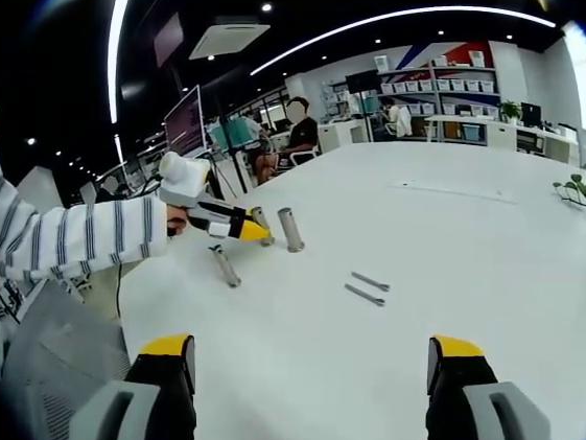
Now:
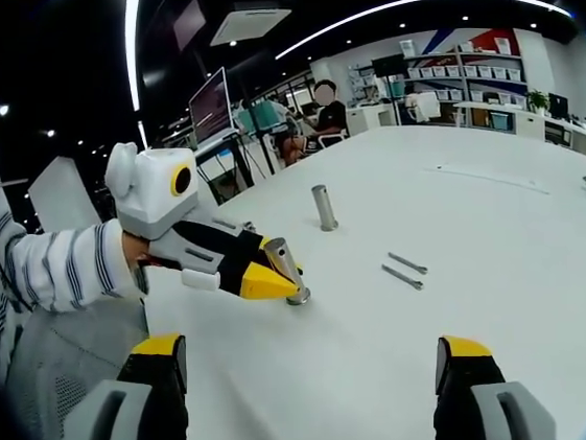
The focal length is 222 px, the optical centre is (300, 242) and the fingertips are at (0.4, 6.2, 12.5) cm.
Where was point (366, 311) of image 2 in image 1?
[329, 329]
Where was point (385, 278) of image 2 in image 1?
[347, 297]
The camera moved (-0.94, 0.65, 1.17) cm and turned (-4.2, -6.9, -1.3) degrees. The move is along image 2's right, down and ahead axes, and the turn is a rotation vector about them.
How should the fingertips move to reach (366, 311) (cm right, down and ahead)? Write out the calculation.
Same point in image 1: (329, 329)
Lens distortion: too large to triangulate
Depth by eye ≈ 18.5 cm
Right of the camera ≈ 5.9 cm
Down from the camera ≈ 6.2 cm
From the fingertips = (right, down, depth) - fingertips = (5.9, 6.2, 18.5) - (0.4, 6.2, 12.5) = (5.5, 0.0, 6.0) cm
Between the fingers? no
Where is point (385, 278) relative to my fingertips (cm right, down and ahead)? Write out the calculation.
Same point in image 1: (347, 297)
Lens distortion: too large to triangulate
Depth by eye ≈ 20.9 cm
Right of the camera ≈ 8.5 cm
Down from the camera ≈ 3.7 cm
From the fingertips = (right, down, depth) - fingertips = (8.5, 3.7, 20.9) - (0.4, 6.2, 12.5) = (8.1, -2.5, 8.4) cm
Between the fingers? no
